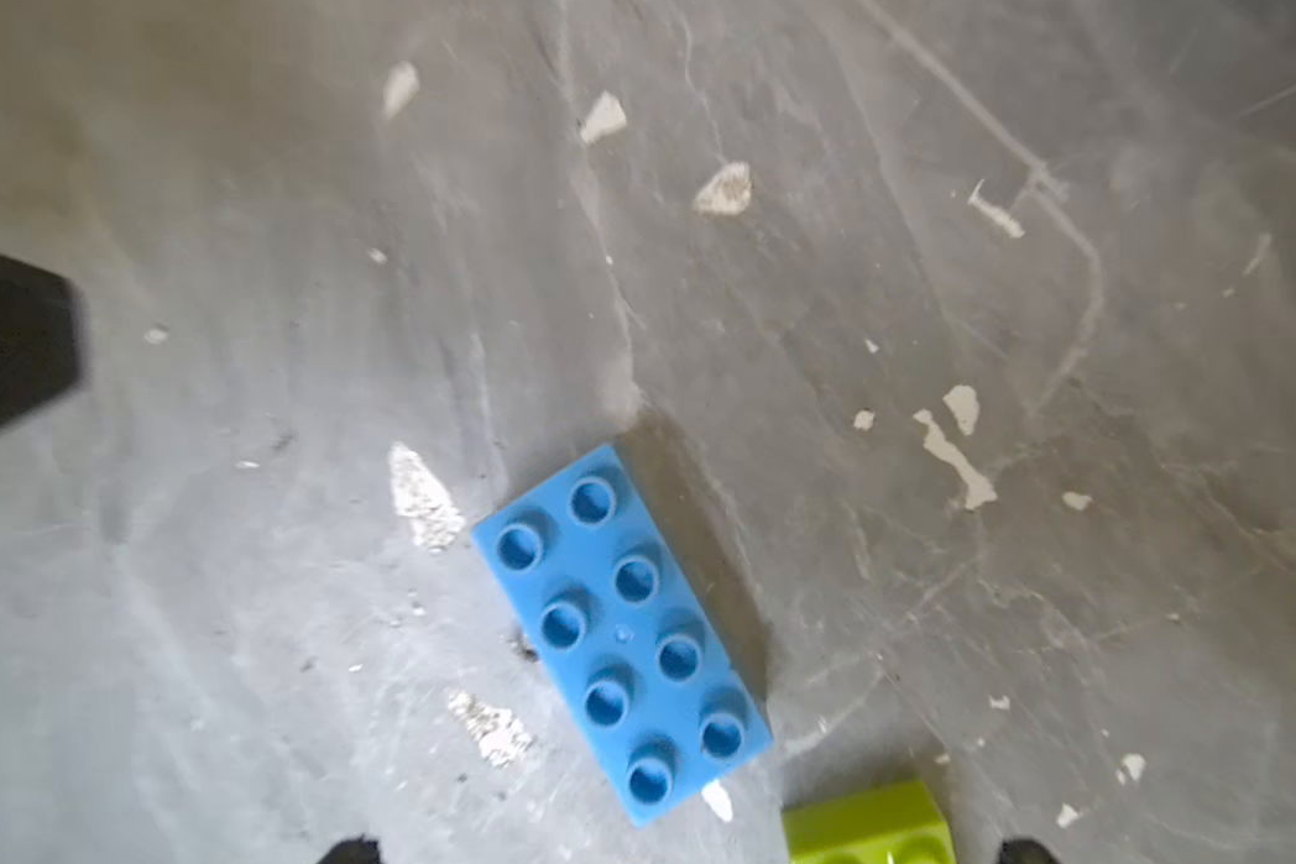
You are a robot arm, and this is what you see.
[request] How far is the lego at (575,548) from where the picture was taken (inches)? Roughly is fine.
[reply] 6 in.
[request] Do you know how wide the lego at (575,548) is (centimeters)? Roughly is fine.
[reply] 3 cm.
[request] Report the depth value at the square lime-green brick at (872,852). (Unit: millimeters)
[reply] 159 mm.
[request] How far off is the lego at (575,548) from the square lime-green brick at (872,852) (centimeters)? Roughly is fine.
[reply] 8 cm.
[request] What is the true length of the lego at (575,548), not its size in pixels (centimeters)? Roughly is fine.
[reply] 6 cm.
